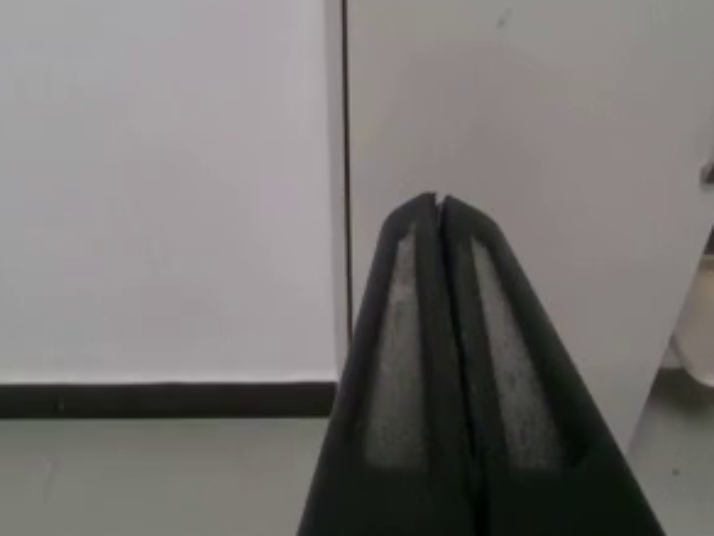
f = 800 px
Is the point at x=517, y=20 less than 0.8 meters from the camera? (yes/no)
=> yes
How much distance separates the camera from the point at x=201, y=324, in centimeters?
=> Depth: 111.4 centimeters.
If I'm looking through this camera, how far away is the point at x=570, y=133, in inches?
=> The depth is 20.9 inches.
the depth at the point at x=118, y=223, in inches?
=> Close to 38.9 inches.
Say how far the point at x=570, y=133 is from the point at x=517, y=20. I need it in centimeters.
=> ~9.4 centimeters
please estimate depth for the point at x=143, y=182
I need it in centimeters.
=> Somewhere near 94.6 centimeters.
